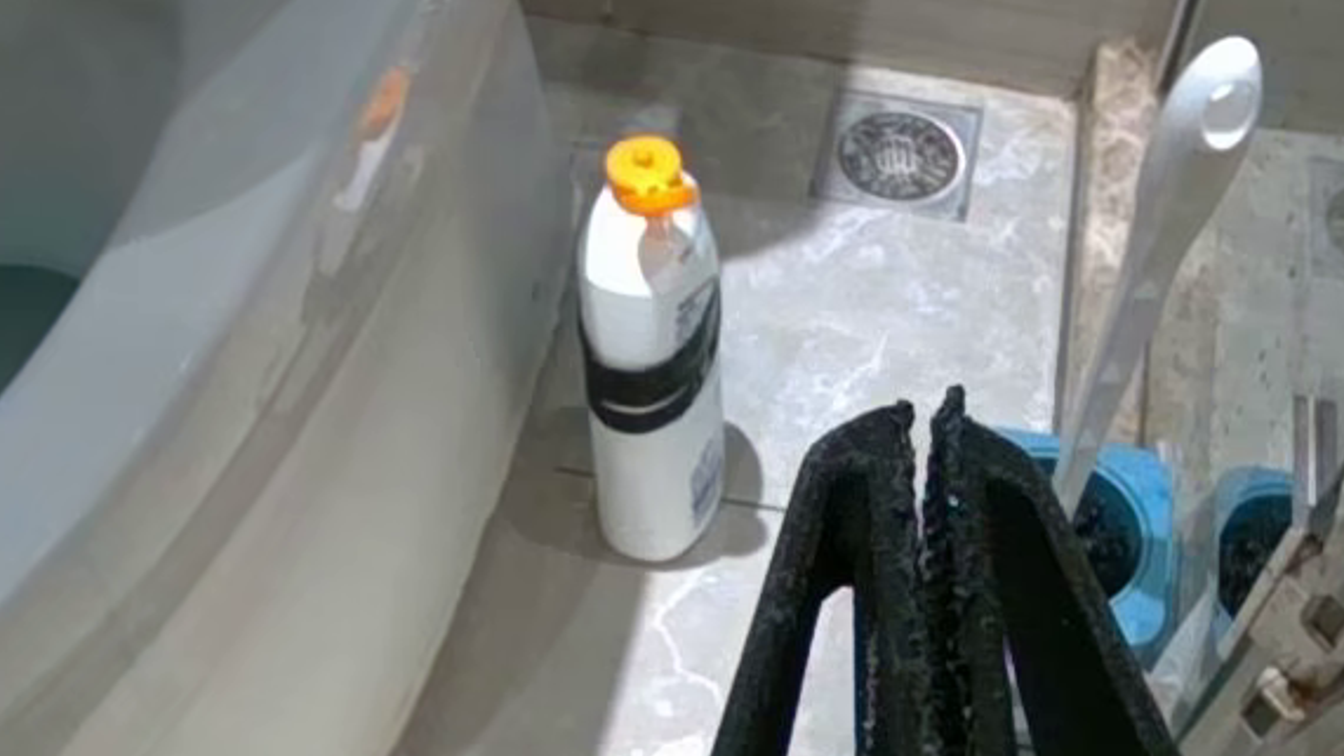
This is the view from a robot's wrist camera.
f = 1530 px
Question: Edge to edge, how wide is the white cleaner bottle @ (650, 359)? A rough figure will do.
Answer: 6 centimeters

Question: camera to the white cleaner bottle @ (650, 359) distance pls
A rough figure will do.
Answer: 64 centimeters

